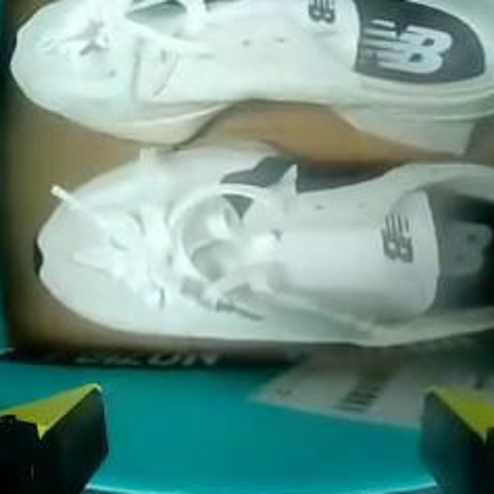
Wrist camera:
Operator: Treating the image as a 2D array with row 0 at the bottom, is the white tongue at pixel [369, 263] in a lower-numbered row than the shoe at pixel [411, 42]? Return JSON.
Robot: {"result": "yes"}
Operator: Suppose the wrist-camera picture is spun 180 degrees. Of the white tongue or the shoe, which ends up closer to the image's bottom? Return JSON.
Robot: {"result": "the shoe"}
